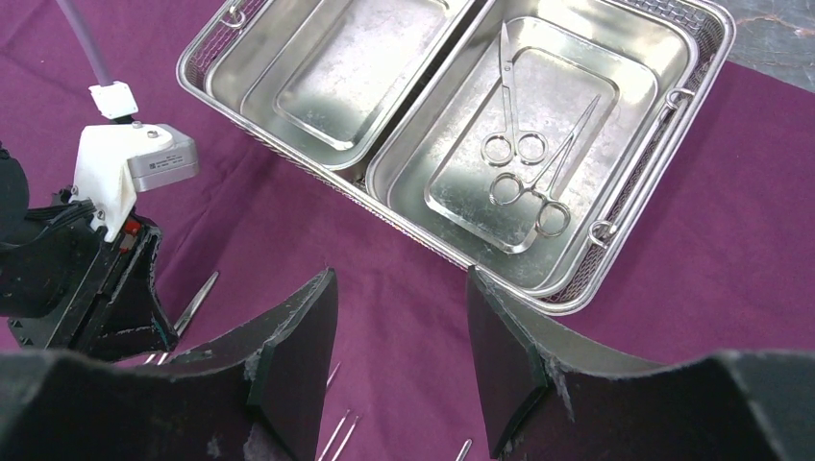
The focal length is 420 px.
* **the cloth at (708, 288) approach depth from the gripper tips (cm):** 8
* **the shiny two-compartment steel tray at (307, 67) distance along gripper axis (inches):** 11
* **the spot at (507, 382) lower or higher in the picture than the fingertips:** lower
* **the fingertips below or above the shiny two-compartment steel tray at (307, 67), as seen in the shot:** below
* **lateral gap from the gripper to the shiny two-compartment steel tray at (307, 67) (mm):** left by 89
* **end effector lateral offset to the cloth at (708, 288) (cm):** right by 22
